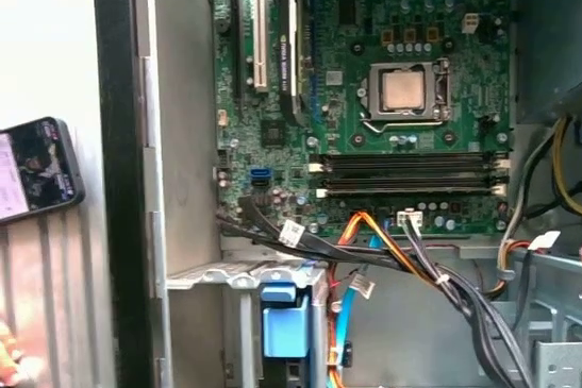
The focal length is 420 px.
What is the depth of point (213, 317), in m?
0.356
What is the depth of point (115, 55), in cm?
20.0
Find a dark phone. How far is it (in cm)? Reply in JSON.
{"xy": [37, 169], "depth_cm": 37.0}
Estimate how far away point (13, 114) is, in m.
0.378
